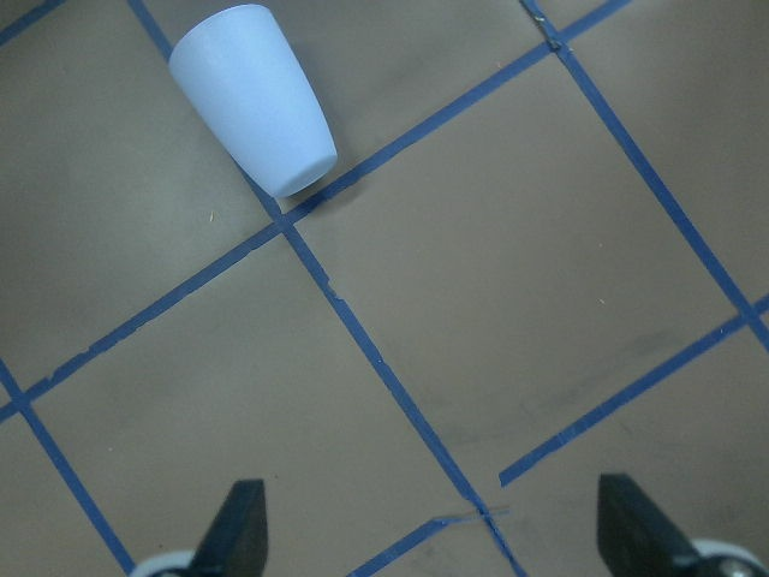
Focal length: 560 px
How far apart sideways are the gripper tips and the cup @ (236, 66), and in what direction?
Left 10.8 cm.
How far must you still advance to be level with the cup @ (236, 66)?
20.5 cm.
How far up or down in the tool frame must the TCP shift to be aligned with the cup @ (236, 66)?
Up 17.7 cm.
